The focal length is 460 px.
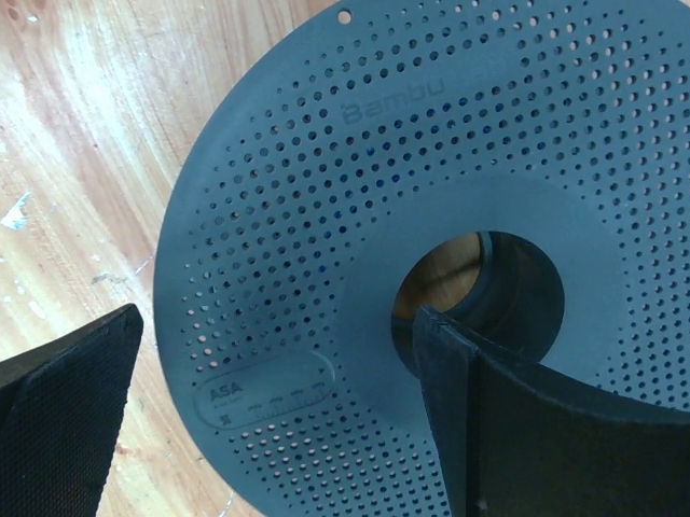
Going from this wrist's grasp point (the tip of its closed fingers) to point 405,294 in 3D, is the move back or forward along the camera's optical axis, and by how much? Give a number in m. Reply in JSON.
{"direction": "forward", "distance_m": 0.061}

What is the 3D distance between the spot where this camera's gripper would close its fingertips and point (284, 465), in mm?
50

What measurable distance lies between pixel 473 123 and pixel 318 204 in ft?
0.154

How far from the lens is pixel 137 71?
0.172m

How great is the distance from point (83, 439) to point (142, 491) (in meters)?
0.152

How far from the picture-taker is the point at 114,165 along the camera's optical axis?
0.180 m

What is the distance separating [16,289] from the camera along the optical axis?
0.616ft

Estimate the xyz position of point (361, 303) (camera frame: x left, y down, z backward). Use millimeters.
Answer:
(-5, 13, -140)

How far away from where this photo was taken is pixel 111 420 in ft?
0.387

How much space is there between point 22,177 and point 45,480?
0.140m

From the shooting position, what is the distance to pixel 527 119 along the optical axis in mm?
130

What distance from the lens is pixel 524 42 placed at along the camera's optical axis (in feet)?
0.408

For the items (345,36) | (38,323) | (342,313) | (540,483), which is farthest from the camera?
(38,323)

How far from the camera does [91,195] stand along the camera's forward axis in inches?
7.16

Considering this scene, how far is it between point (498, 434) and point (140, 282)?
16.0 centimetres

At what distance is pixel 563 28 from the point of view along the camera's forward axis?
0.408 feet

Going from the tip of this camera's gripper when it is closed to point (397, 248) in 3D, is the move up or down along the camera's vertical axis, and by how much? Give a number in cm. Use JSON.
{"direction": "up", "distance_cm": 2.2}

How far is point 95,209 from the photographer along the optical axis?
0.184 meters

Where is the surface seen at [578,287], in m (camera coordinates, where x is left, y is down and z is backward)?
(-0.070, 0.009, -0.148)

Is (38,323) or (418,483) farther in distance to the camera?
(38,323)

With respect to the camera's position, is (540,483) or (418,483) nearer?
(540,483)

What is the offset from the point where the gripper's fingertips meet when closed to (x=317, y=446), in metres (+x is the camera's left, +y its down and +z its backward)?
(-0.012, 0.043, -0.004)

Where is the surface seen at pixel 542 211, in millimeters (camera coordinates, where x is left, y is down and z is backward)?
(-56, -14, -139)

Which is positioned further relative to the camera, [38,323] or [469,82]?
[38,323]

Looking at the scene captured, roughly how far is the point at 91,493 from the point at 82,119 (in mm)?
138

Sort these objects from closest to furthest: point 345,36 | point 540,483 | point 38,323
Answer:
1. point 540,483
2. point 345,36
3. point 38,323

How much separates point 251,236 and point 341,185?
2.9 cm
